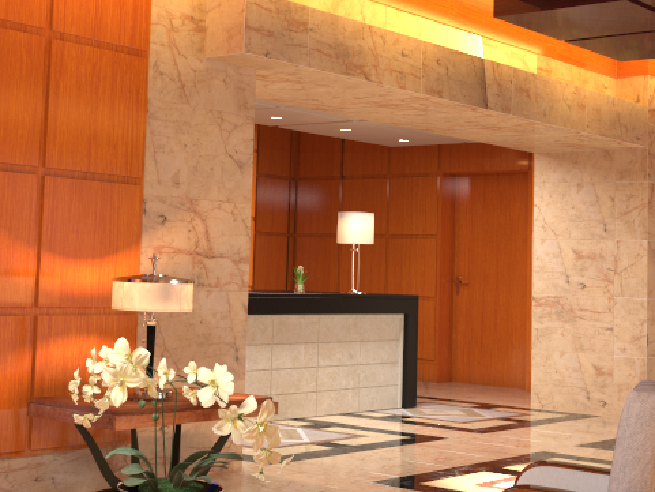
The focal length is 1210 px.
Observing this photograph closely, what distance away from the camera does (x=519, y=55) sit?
11183mm

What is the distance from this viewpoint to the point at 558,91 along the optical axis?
36.2 ft

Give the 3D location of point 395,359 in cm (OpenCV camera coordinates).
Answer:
(69, 114, 1241)

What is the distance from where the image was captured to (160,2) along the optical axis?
299 inches

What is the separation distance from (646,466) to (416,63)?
5354 millimetres

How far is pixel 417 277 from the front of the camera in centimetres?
1582

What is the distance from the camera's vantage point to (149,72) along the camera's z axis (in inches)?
297

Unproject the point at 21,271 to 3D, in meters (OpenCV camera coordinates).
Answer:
(-1.72, 0.15, 6.74)

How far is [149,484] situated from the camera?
148 inches

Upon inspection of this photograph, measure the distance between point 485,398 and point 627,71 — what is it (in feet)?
13.0

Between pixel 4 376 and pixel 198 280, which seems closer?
pixel 4 376

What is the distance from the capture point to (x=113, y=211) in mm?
7273

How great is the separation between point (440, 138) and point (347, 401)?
3671mm

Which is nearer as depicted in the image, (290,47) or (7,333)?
(7,333)

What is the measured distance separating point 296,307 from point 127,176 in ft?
12.8

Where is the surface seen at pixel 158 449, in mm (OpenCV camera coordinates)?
(-1067, 1275, 7662)

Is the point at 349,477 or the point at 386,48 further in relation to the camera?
the point at 386,48

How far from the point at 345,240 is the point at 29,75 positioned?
587cm

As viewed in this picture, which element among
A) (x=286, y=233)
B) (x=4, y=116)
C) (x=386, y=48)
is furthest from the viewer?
(x=286, y=233)

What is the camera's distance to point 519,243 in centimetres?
1531

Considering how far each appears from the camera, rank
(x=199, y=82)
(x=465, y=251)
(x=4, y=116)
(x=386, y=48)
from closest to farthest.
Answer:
(x=4, y=116)
(x=199, y=82)
(x=386, y=48)
(x=465, y=251)

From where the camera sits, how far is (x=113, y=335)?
7.29m

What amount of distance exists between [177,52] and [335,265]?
912 centimetres
